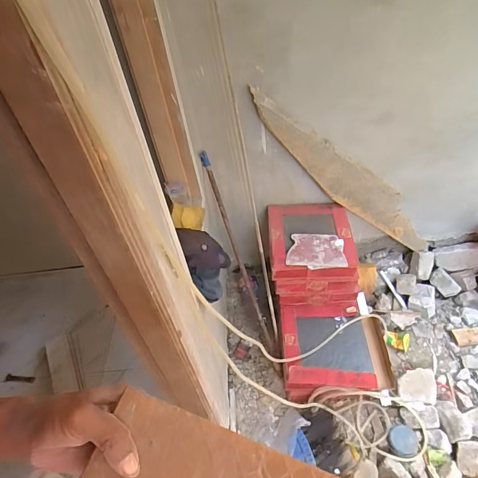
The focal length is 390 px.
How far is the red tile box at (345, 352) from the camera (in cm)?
144.0
